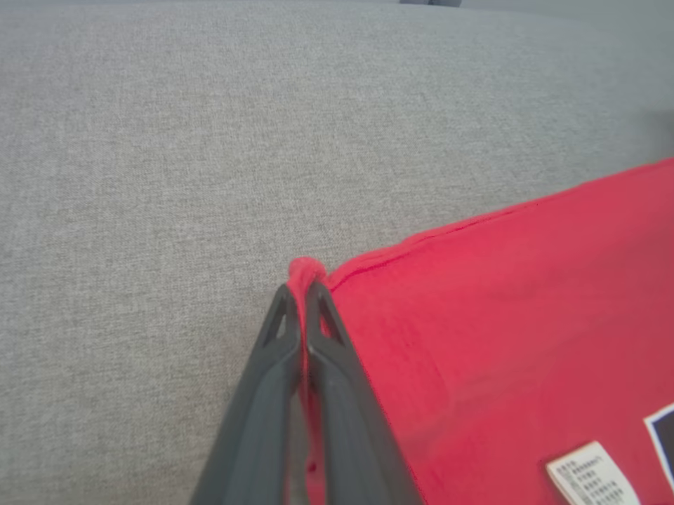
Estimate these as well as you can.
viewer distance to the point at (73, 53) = 18.5 centimeters
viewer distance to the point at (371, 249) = 15.5 centimeters
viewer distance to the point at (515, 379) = 14.2 centimeters
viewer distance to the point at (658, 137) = 23.7 centimeters
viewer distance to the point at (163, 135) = 16.5 centimeters
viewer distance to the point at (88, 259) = 13.0 centimeters
